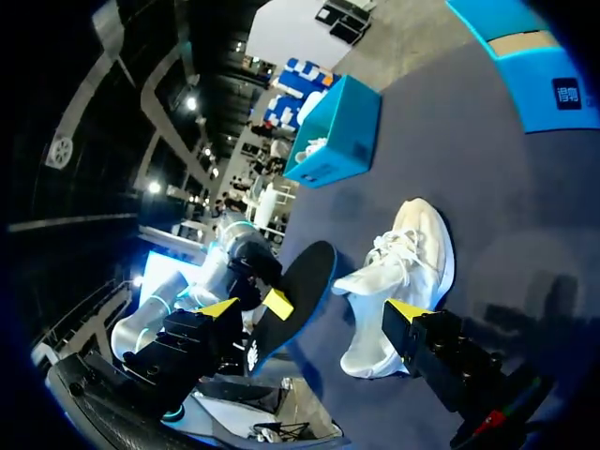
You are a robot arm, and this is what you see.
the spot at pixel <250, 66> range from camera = 4.7 meters
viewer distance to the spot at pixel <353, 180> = 0.6 meters
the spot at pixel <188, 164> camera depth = 6.1 meters
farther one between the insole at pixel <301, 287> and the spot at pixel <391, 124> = the spot at pixel <391, 124>
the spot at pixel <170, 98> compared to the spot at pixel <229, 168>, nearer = the spot at pixel <170, 98>
